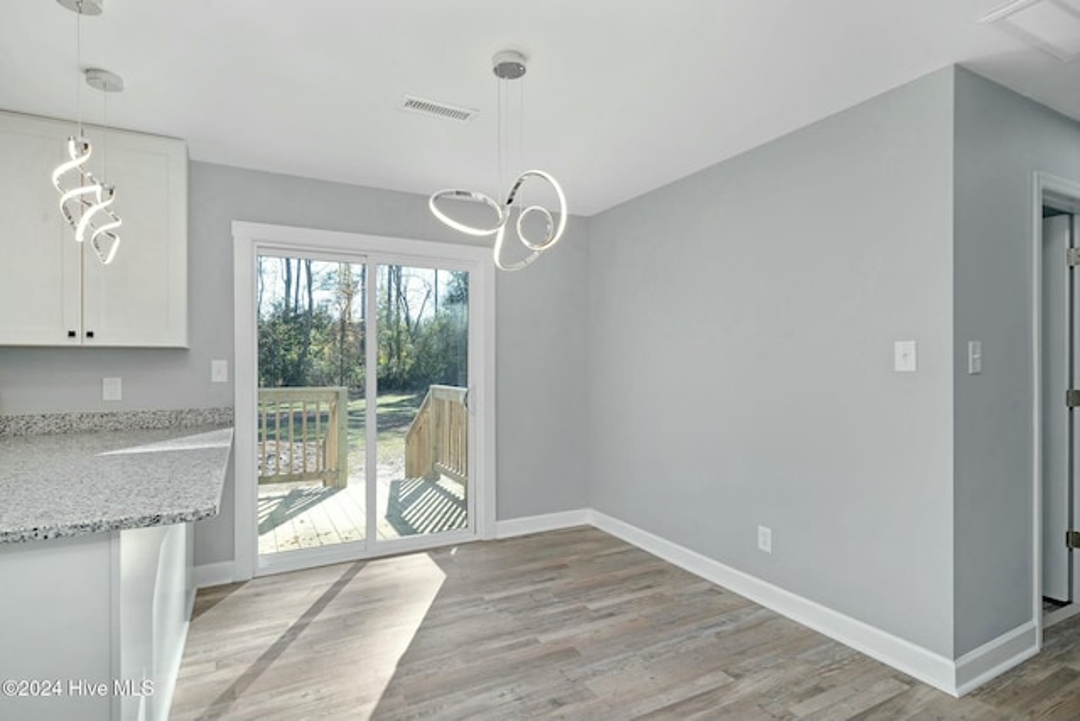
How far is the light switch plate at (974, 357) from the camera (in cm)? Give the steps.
Endpoints: (975, 340), (975, 375)
Real size ≈ 14.1 cm
Size in pixels = 375 - 340 = 35 px
Focal length ≈ 560 px
Depth = focal length * real size / size in pixels = 560 * 14.1 / 35 = 225.6 cm
